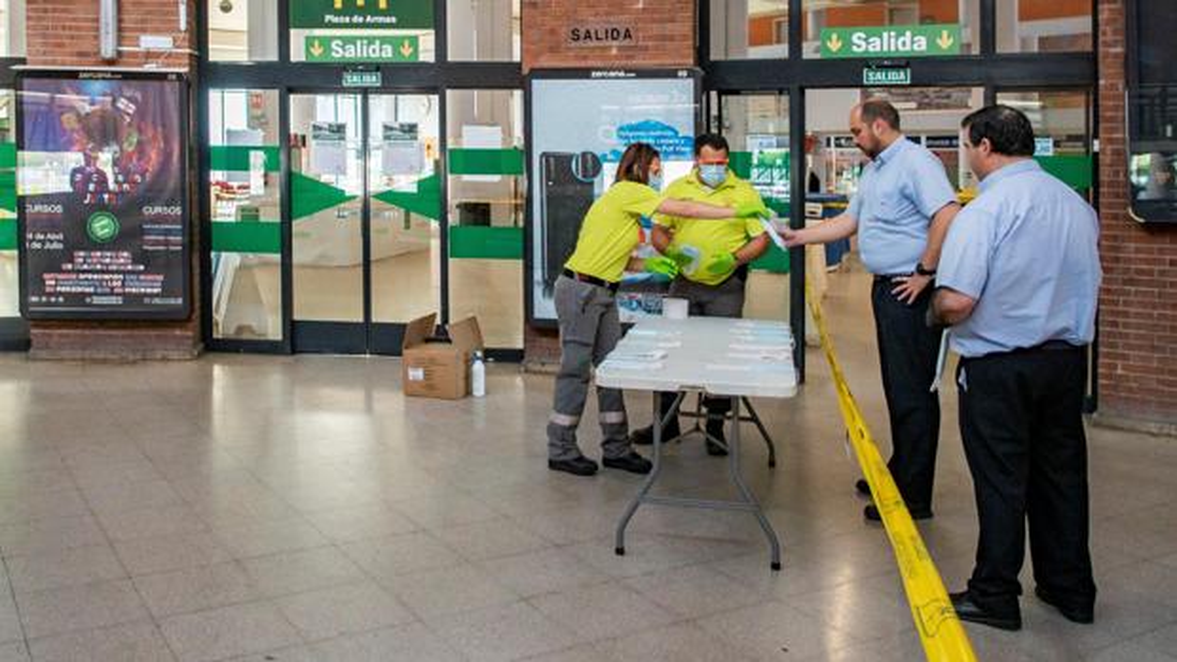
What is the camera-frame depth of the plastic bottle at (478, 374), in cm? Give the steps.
Edges: (478, 351), (478, 397)
Actual size parallel to the image plane: about 30.1 cm
Size in pixels = 397 - 351 = 46 px
Focal length: about 1270 px
Depth = focal length * actual size / size in pixels = 1270 * 30.1 / 46 = 831.0 cm
